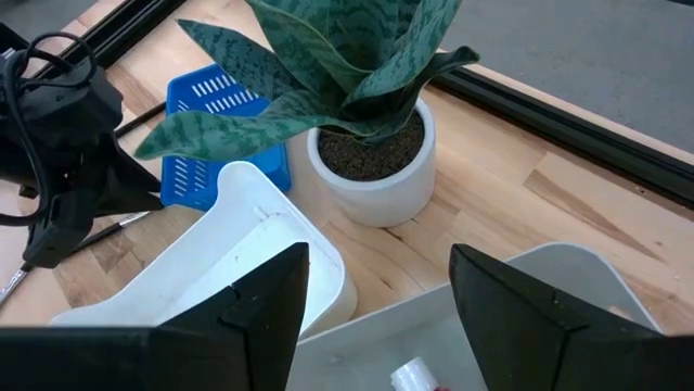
> Tell me how much farther the gripper must advance to line up with the potted plant seen at <364, 53>. Roughly is fine. Don't use digits.
twelve centimetres
> If I want the fingers aimed exactly at the potted plant seen at <364, 53>, how do I shift them without going forward? Roughly is fine. Don't use digits.
zero centimetres left, six centimetres up
